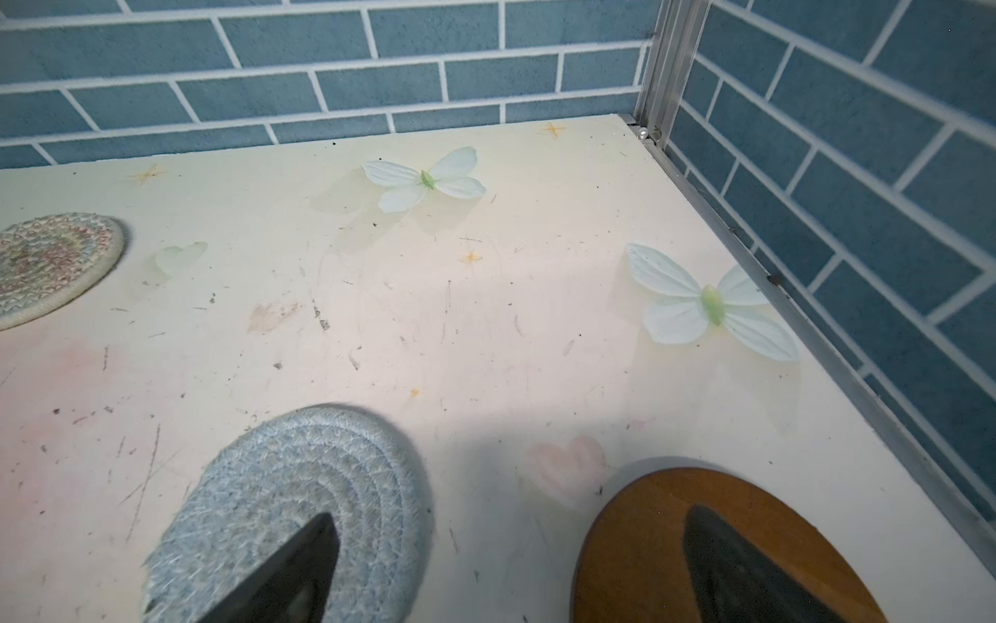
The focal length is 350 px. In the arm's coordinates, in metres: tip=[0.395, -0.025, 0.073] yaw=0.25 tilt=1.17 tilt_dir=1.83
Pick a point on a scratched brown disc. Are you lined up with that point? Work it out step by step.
Scratched brown disc: at (631, 580)
Spot straight below the gripper: (506, 564)
Offset right in the image ≈ 0.046 m
Offset up in the image ≈ -0.006 m
Image right, in the arm's axes = (cos(yaw), sin(yaw)) = (cos(0.25), sin(0.25)) = (0.969, 0.247)
Image up, in the arm's axes = (-sin(yaw), cos(yaw)) = (-0.247, 0.969)
Move = offset right × image right + offset up × image up = 0.046 × (0.969, 0.247) + (-0.006) × (-0.247, 0.969) = (0.046, 0.006) m
Target = tip + move = (0.395, -0.025) + (0.046, 0.006) = (0.441, -0.019) m
Length of the move = √(0.046² + 0.006²) = 0.046 m
Lined up (within 0.02 m)? 0.046 ≥ 0.02, so no
